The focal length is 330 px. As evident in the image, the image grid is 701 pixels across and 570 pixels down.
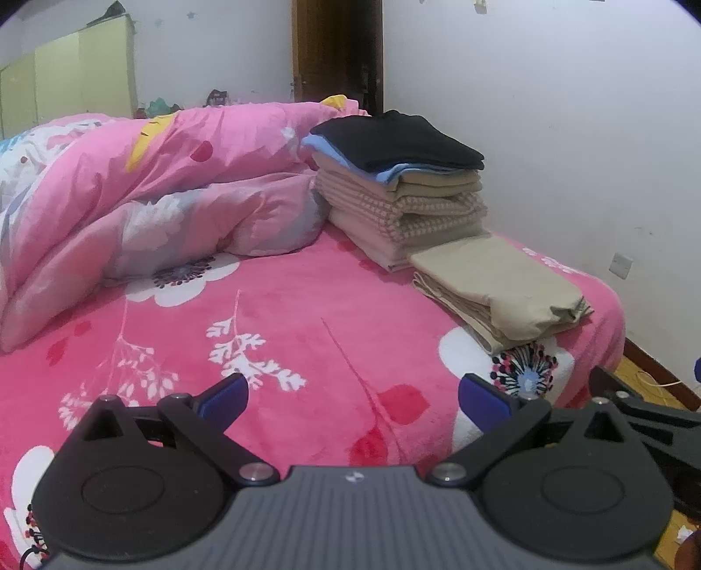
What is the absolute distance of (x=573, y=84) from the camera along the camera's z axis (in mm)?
806

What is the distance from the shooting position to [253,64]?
1912 mm

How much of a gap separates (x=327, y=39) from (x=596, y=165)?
6.562 ft

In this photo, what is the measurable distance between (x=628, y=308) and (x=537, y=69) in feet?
3.307

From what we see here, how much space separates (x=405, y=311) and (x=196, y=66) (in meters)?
2.479

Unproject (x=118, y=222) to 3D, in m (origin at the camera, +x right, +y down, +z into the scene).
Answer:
(-0.420, -0.137, 0.462)

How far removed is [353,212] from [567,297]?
1.255 ft

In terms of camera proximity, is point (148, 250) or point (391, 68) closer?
point (148, 250)

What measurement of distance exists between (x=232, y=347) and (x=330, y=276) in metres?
0.212

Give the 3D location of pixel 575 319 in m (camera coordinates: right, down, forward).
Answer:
(0.316, 0.028, 0.388)

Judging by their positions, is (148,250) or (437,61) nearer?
(148,250)

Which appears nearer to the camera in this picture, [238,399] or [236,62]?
[238,399]

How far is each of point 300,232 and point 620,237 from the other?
111.9 centimetres

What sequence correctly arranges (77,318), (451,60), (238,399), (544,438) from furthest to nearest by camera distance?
(451,60) → (77,318) → (238,399) → (544,438)

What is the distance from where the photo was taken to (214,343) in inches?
16.04

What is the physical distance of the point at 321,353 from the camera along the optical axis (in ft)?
1.285

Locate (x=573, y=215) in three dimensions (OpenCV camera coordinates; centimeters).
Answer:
(86.9, -33.2, 104.4)

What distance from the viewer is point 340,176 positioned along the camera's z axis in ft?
1.888

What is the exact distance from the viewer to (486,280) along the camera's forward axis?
0.436 metres

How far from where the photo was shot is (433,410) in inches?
12.90

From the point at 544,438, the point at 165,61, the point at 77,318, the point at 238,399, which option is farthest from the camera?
the point at 165,61

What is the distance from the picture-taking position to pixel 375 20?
156.4cm

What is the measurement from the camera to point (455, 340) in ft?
1.327
